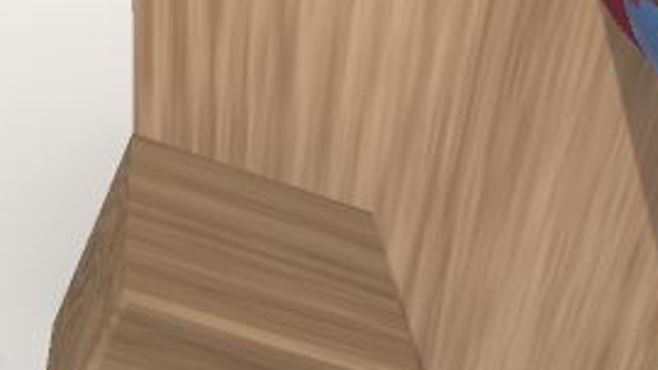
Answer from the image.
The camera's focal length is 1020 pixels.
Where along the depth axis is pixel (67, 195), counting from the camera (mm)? ~189 mm
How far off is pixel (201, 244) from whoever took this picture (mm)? ~162 mm
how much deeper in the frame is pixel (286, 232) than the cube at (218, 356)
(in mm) ~27 mm
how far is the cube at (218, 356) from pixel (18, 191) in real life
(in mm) ~61 mm
